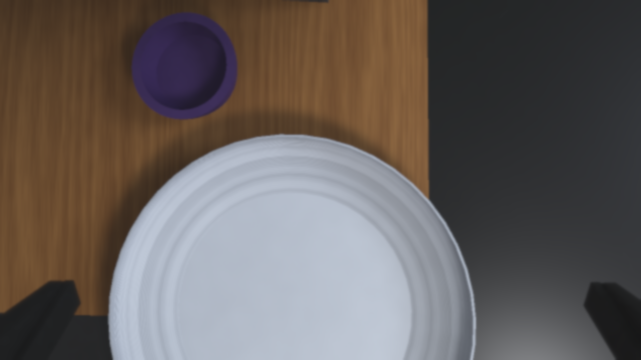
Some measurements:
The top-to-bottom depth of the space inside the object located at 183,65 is 1.2 cm.
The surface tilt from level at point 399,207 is 28 degrees.
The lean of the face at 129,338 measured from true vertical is 46 degrees.
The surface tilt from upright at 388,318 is 90 degrees.
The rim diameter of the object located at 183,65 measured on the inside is 4.5 cm.
